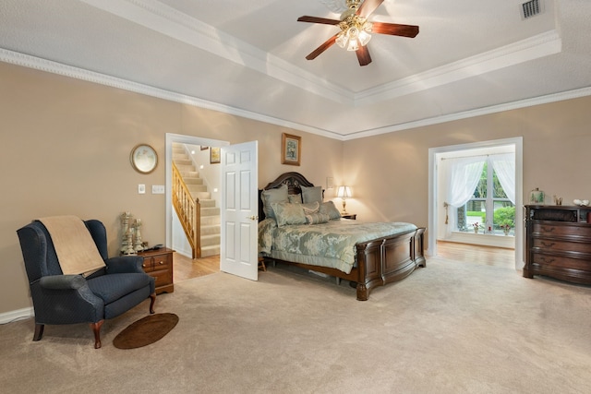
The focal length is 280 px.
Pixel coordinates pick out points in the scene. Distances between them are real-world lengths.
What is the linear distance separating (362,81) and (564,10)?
2.54m

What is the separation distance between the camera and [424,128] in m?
5.72

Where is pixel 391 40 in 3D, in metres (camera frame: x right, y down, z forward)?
(1.18, -1.94, 3.46)

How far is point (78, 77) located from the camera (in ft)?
11.0

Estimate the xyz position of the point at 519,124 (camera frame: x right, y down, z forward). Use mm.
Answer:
(3732, -1216, 4660)

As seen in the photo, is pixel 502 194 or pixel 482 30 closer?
pixel 482 30

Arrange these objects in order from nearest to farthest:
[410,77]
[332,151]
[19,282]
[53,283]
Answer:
[53,283] → [19,282] → [410,77] → [332,151]

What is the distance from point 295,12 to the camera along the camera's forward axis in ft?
9.75

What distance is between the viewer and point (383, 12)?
2996 mm

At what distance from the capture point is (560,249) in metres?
3.96

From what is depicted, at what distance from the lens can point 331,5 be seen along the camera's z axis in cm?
287

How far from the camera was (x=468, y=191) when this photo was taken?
7.34 meters

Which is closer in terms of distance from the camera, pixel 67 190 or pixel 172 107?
pixel 67 190

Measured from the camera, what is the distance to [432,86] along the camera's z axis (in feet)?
14.4

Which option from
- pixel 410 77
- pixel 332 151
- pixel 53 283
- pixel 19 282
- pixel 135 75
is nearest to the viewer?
pixel 53 283

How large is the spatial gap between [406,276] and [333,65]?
3.36m

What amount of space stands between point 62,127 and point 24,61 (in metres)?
0.74

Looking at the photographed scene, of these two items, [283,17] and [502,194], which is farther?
[502,194]

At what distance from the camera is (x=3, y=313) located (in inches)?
115

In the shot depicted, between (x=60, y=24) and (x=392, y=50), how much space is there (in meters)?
3.70

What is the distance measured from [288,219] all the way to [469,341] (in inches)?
111

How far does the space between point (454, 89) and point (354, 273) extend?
3367 millimetres

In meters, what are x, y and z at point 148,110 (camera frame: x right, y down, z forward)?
(-2.07, -1.22, 3.93)
